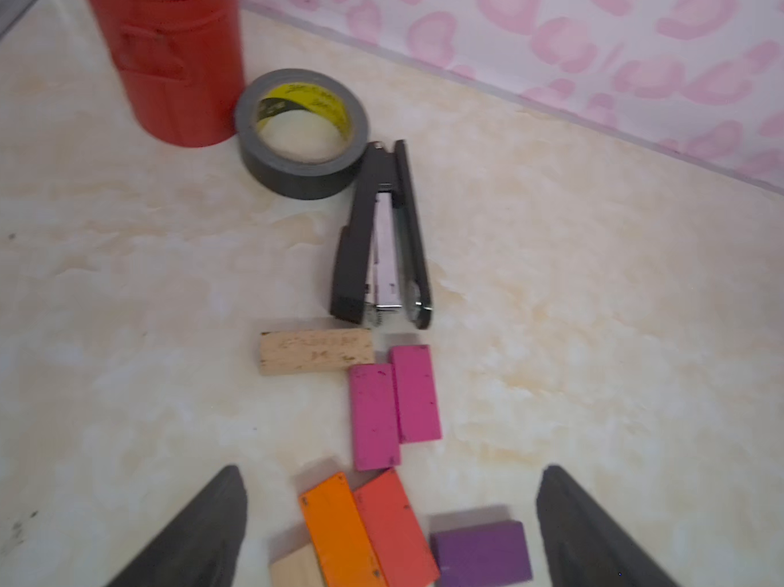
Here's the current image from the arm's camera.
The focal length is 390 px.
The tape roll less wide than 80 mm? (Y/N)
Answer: N
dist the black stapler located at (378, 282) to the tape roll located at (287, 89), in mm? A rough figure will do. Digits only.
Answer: 180
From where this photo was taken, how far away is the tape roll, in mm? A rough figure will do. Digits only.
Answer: 330
